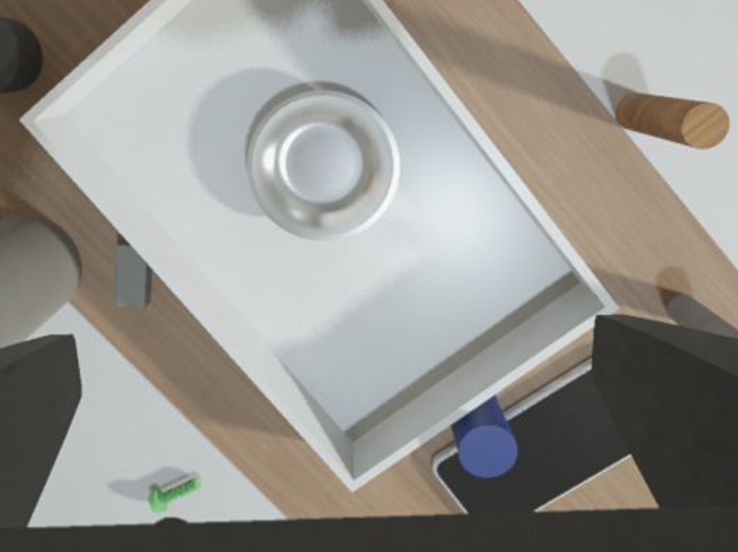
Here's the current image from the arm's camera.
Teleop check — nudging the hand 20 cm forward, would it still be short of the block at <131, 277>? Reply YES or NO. YES
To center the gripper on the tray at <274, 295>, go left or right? left
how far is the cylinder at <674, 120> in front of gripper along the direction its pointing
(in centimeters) 19.9 cm
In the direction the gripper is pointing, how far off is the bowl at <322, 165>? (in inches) 10.7 in
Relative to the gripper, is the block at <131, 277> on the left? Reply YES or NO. YES
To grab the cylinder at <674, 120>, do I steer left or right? right
